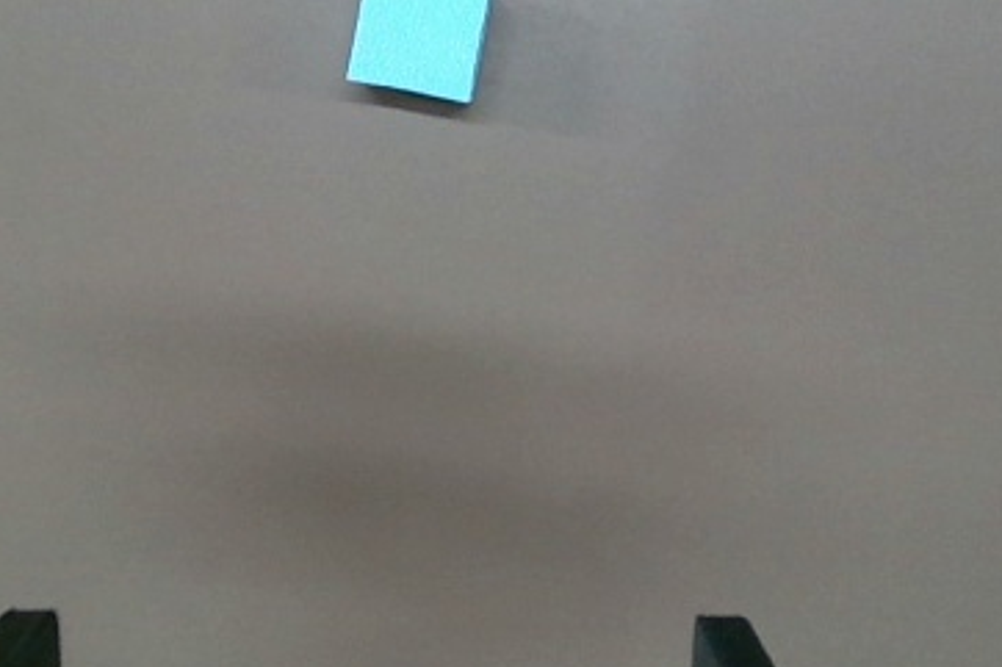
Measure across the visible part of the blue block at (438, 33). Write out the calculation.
Actual span ≈ 6.3 cm
Edge pixels: (359, 19), (484, 42)
Span in pixels = sqrt((484 - 359)^2 + (42 - 19)^2) = 127 px
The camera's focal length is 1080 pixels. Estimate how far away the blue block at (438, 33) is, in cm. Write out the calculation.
Depth = focal length * actual span / span in pixels = 1080 * 6.3 / 127 = 53.6 cm
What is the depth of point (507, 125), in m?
0.580
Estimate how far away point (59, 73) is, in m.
0.586
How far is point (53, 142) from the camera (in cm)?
59.2
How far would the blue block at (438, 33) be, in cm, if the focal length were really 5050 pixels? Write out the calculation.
Depth = focal length * actual span / span in pixels = 5050 * 6.3 / 127 = 250.5 cm
